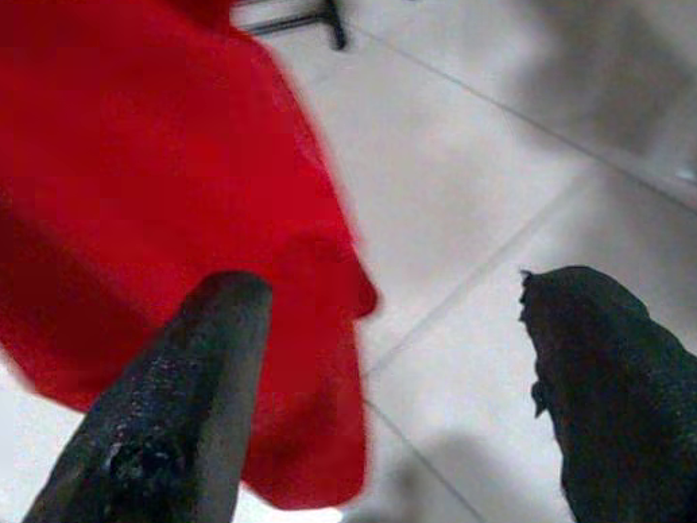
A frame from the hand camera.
### Quick one: depth of the surface at 641,182 in inches? A rough figure will do. Spell it out.
Thirty-three inches.

### Depth-wise, the surface at 244,322 or the surface at 597,84: which comes first?
The surface at 244,322.

### How far is the surface at 573,177 from me, looking through this camera in inches? A rough figure will do. Spell it out.
Thirty-four inches.

### What's the 3D distance the surface at 573,177 to the surface at 641,182 in inches? A rough figure will do. Spell it out.
Four inches.

